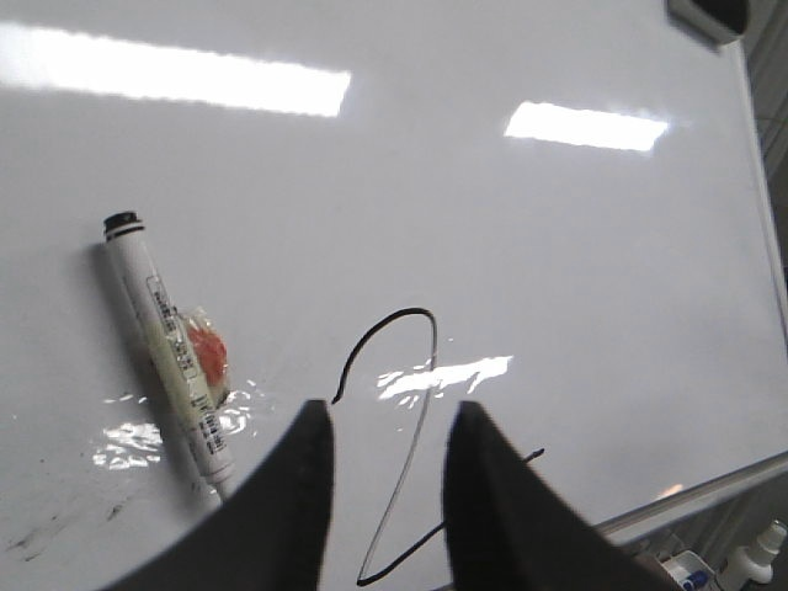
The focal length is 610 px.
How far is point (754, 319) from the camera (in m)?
0.588
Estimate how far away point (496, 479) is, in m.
0.085
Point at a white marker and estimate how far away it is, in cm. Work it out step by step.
Location: (170, 347)
Edges: (115, 214), (226, 483)
Apparent size = sqrt((226 - 115)^2 + (483 - 214)^2) = 291 px
True size: about 12.0 cm
Depth = focal length * true size / apparent size = 610 * 12.0 / 291 = 25.2 cm
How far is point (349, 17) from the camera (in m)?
0.353
